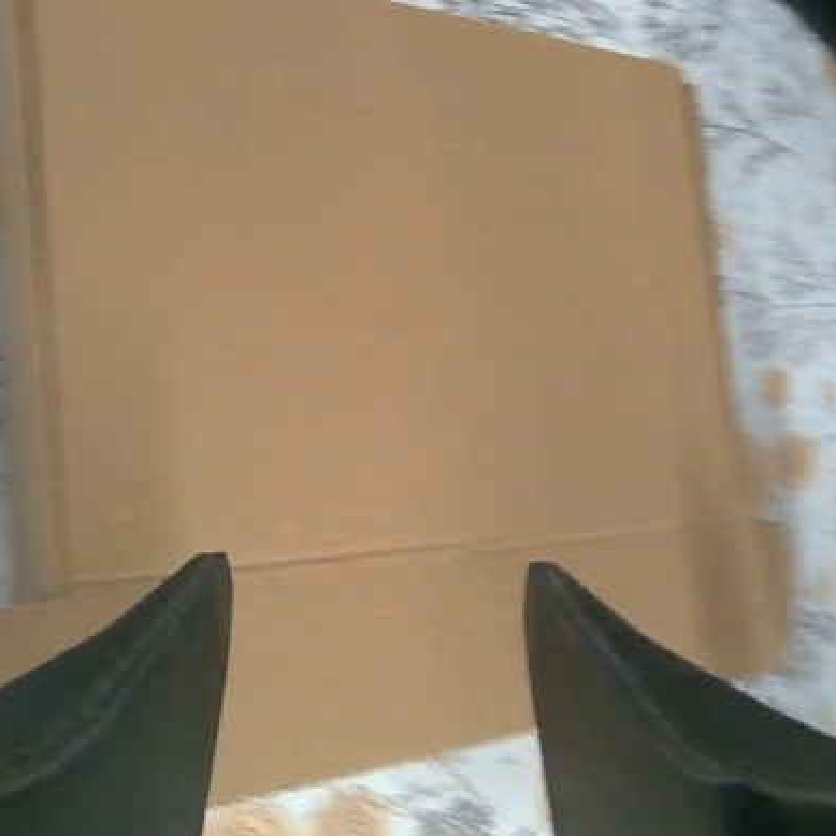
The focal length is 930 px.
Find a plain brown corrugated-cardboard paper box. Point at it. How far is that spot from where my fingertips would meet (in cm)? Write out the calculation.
Where the fingertips would meet: pixel (381, 573), depth ≈ 14.9 cm
Plain brown corrugated-cardboard paper box: pixel (368, 355), depth ≈ 28.3 cm
Ahead = object depth − fingertip depth = 28.3 − 14.9 = 13.4 cm
Right of the fingertips ≈ -0.6 cm
Down from the fingertips ≈ -5.0 cm
Distance = √(ahead² + right² + down²) = √(13.4² + (-0.6)² + (-5.0)²) = 14.3 cm
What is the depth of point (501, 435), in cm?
30.4
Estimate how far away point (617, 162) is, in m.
0.35
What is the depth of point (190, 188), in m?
0.26
